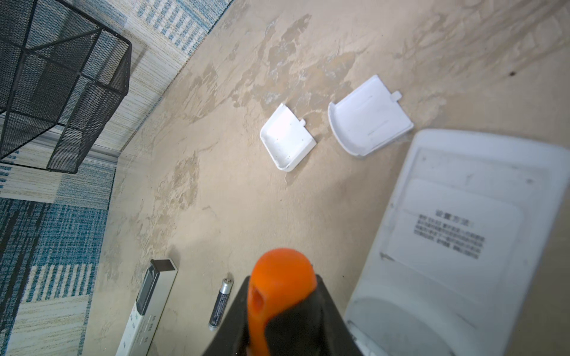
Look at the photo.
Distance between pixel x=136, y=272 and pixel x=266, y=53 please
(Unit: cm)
37.3 centimetres.
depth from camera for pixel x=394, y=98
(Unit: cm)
13.4 centimetres.
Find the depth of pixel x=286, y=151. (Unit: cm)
18.2 centimetres.
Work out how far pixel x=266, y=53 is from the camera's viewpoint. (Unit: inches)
9.6 inches.
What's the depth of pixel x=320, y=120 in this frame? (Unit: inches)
6.7 inches.
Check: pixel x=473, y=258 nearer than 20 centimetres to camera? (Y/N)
Y.
